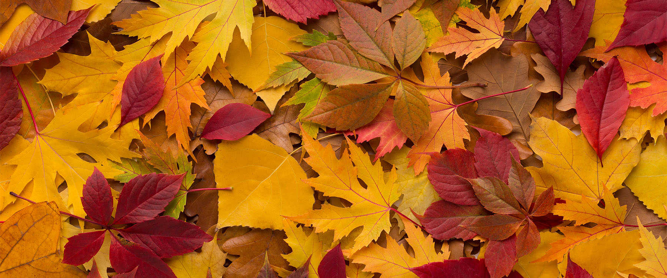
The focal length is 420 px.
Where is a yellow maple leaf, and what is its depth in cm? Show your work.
Pixel: (65, 158)
Edge pixels: (1, 206), (113, 129)
Span in pixels = sqrt((113 - 1)**2 + (206 - 129)**2) = 136 px
Physical span ~ 10.5 cm
Distance from the camera = focal length * physical span / span in pixels = 420 * 10.5 / 136 = 32.4 cm
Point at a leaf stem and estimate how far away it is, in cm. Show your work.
Pixel: (26, 103)
Edge pixels: (13, 71), (39, 134)
Span in pixels = sqrt((39 - 13)**2 + (134 - 71)**2) = 68 px
Physical span ~ 5.3 cm
Distance from the camera = focal length * physical span / span in pixels = 420 * 5.3 / 68 = 32.7 cm
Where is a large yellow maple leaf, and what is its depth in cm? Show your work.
Pixel: (350, 191)
Edge pixels: (307, 136), (377, 237)
Span in pixels = sqrt((377 - 307)**2 + (237 - 136)**2) = 123 px
Physical span ~ 9.4 cm
Distance from the camera = focal length * physical span / span in pixels = 420 * 9.4 / 123 = 32.1 cm
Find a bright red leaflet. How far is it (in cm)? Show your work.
Pixel: (603, 105)
Edge pixels: (600, 160), (613, 57)
Span in pixels = sqrt((613 - 600)**2 + (160 - 57)**2) = 104 px
Physical span ~ 7.7 cm
Distance from the camera = focal length * physical span / span in pixels = 420 * 7.7 / 104 = 31.1 cm
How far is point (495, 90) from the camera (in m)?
0.33
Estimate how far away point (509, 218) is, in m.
0.31
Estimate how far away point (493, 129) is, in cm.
32.3
